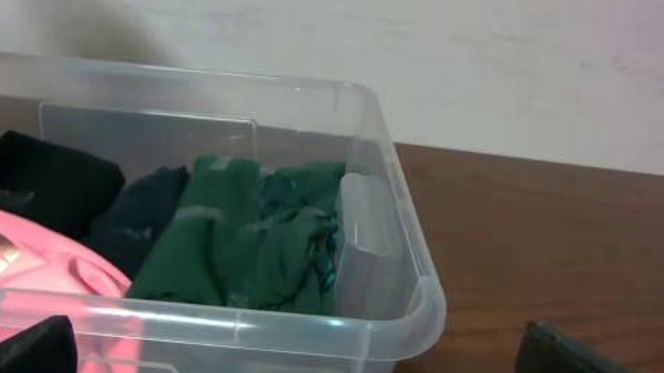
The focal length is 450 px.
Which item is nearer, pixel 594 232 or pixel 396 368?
pixel 396 368

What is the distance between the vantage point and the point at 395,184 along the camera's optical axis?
0.749ft

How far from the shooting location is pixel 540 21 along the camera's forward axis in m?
0.533

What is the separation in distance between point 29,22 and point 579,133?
2.371 ft

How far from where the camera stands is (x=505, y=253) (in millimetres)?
429

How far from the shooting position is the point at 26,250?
0.797ft

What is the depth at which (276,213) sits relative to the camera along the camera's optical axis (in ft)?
1.049

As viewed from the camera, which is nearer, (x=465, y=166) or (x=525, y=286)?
(x=525, y=286)

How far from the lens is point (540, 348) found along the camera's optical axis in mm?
90

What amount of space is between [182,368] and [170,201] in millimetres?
193

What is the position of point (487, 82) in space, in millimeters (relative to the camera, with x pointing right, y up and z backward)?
(190, 128, -568)

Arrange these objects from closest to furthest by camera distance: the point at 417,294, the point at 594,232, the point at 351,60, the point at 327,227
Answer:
the point at 417,294
the point at 327,227
the point at 594,232
the point at 351,60

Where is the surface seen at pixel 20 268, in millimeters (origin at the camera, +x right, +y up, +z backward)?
(-173, -45, -233)

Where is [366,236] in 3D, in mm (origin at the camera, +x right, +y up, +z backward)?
(17, -26, -235)

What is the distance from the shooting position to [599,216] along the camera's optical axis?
20.17 inches

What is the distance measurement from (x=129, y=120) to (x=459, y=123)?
0.406 m

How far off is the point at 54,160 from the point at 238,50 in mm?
268

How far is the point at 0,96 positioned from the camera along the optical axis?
0.357 metres

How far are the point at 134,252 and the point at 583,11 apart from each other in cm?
53.6

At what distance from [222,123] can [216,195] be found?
0.080 metres

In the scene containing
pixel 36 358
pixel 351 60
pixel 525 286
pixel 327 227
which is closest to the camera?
pixel 36 358

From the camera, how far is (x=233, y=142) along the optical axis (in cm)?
38.6

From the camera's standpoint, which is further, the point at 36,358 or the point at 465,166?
the point at 465,166
